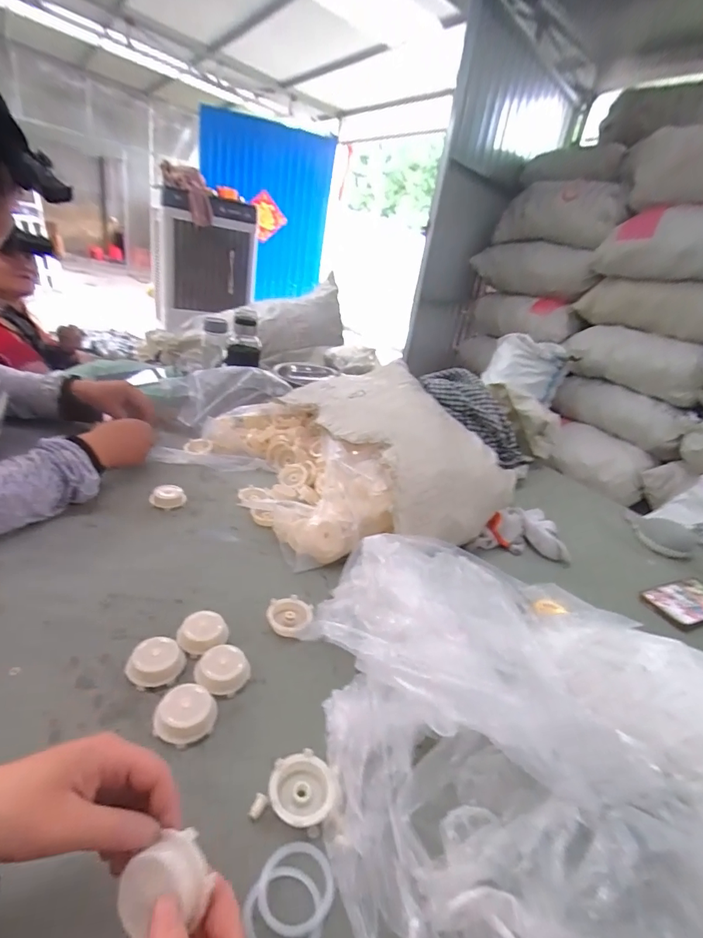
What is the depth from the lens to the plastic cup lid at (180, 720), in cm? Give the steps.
Edges: (153, 715), (217, 715)
Real span across the line of sight: about 6.0 cm
Apparent span = 217 - 153 = 64 px
Focal length: about 450 px
Distance = focal length * real span / apparent span = 450 * 6.0 / 64 = 42.2 cm
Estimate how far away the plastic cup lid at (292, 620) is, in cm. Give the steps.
Edges: (266, 617), (313, 617)
Real span across the line of sight: about 5.8 cm
Apparent span = 313 - 266 = 47 px
Distance = focal length * real span / apparent span = 450 * 5.8 / 47 = 55.5 cm
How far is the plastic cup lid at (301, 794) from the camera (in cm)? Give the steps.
Edges: (306, 749), (306, 829)
Real span across the line of sight: about 6.8 cm
Apparent span = 829 - 749 = 80 px
Distance = focal length * real span / apparent span = 450 * 6.8 / 80 = 38.2 cm
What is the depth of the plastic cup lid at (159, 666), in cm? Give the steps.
Edges: (126, 663), (186, 663)
Real span across the line of sight: about 6.2 cm
Apparent span = 186 - 126 = 60 px
Distance = focal length * real span / apparent span = 450 * 6.2 / 60 = 46.5 cm
